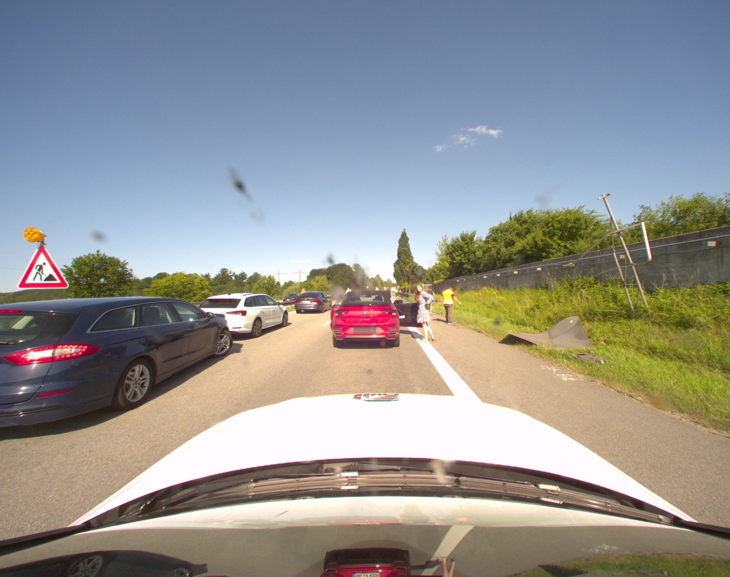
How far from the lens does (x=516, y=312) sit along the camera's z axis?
12.6 meters

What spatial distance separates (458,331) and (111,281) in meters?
38.4

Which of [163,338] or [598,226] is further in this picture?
[598,226]

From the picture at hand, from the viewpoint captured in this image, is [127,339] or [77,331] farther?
[127,339]

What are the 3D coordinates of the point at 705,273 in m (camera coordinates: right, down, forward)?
(9.00, -0.39, 7.09)

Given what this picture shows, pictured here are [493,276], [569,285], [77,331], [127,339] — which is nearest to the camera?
[77,331]

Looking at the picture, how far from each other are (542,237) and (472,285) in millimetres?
10087

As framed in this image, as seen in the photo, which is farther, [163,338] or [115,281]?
[115,281]

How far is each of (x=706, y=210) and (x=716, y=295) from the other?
3300 mm

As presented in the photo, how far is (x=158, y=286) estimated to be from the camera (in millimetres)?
40936

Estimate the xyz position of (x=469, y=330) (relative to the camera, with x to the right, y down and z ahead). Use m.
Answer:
(3.83, 1.51, 10.06)

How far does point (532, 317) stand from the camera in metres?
11.1

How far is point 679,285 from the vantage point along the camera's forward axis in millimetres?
7736

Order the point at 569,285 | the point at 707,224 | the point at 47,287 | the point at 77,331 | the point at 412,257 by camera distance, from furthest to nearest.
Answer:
the point at 412,257 > the point at 569,285 > the point at 707,224 > the point at 47,287 > the point at 77,331

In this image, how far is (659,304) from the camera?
7.09 meters

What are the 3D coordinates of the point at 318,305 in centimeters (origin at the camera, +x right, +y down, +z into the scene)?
(-297, 111, 1823)

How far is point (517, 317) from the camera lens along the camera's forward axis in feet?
39.0

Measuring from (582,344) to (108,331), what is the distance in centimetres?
983

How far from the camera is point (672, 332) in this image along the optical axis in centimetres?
631

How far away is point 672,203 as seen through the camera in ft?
28.8

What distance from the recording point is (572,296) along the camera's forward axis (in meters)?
10.6

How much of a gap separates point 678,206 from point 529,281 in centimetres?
774

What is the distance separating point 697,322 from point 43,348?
36.4 ft
